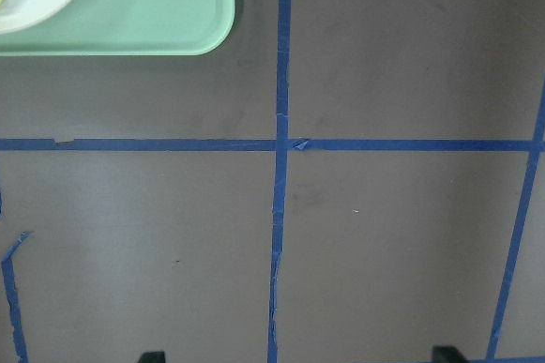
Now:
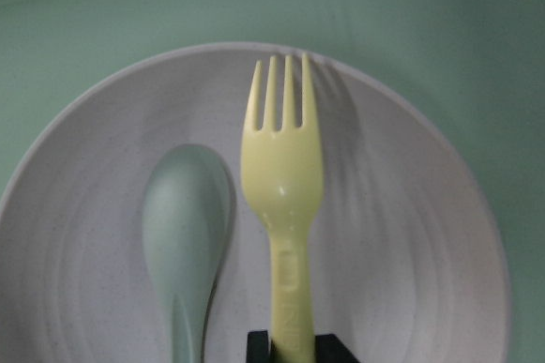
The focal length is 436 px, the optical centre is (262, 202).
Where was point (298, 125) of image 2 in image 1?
out of view
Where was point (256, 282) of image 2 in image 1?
out of view
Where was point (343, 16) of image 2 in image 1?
out of view
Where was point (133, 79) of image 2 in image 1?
out of view
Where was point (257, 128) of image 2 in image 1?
out of view
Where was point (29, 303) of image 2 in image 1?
out of view
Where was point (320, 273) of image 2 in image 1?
out of view
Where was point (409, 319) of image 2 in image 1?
out of view
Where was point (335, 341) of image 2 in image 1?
on the gripper
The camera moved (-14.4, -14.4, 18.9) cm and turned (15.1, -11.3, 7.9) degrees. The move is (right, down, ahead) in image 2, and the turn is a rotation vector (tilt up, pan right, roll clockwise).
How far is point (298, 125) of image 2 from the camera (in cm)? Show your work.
Same point in image 1: out of view, so can't triangulate
Depth ~ 16.1 cm
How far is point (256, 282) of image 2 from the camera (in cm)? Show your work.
Same point in image 1: out of view, so can't triangulate
Depth ~ 18.4 cm
